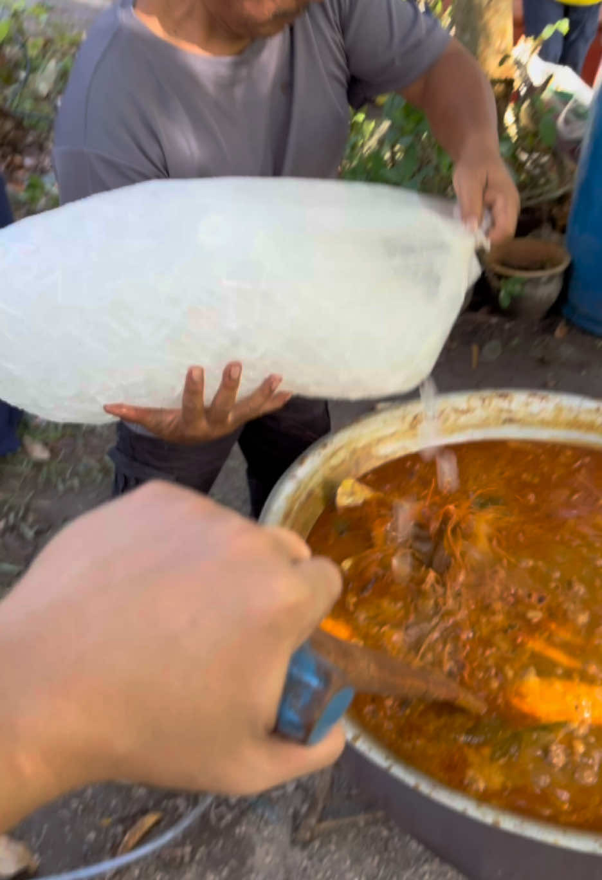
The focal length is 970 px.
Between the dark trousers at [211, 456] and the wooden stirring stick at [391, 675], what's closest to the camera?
Should be the wooden stirring stick.
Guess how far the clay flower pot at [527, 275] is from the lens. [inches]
90.8 inches.
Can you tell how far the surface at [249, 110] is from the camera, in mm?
About 1257 millimeters from the camera.
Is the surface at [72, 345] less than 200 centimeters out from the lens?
Yes
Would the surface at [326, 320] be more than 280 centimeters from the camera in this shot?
No
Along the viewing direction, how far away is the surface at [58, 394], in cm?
Its depth is about 123.1 centimeters.
